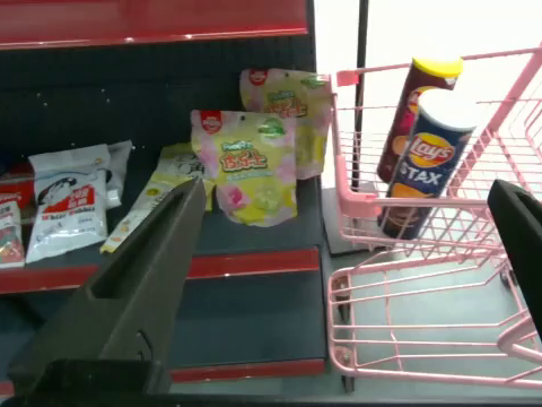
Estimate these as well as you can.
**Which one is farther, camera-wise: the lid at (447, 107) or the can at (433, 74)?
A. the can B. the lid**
A

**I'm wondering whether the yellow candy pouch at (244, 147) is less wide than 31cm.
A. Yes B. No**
A

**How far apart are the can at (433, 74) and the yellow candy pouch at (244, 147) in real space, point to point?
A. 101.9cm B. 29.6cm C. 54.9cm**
B

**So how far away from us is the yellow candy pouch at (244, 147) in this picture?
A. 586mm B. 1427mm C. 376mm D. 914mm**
A

